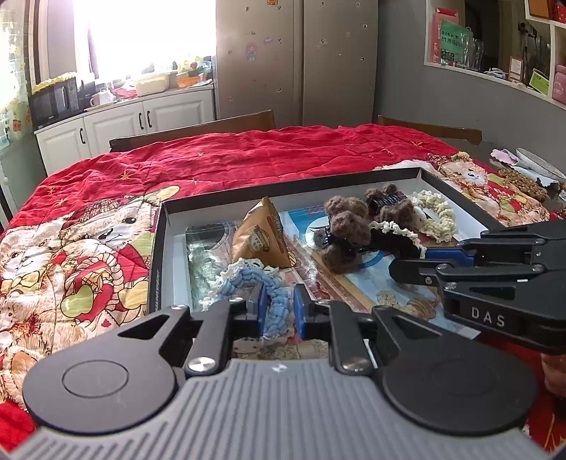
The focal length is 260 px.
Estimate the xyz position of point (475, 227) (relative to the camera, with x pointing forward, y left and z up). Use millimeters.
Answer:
(238, -219, -3)

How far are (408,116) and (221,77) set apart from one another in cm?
101.2

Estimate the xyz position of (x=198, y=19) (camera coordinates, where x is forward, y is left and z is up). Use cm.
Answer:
(148.1, 62.4, 155.7)

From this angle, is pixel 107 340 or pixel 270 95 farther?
pixel 270 95

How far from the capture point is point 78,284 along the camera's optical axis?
19.1cm

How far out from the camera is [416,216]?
249mm

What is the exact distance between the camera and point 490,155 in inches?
22.95

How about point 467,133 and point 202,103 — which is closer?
point 467,133

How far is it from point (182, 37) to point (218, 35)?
0.868 m

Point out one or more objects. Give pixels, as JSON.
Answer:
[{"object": "blue scrunchie", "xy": [247, 283]}]

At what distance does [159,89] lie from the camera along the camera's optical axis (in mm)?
1463

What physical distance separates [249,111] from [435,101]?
3.133 ft

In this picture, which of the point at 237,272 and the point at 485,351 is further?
the point at 237,272

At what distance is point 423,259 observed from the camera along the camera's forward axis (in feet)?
0.524

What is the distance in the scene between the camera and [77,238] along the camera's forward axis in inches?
9.82

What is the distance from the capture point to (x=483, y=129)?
0.809m

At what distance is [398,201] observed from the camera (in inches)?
9.83

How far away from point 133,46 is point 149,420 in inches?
91.04
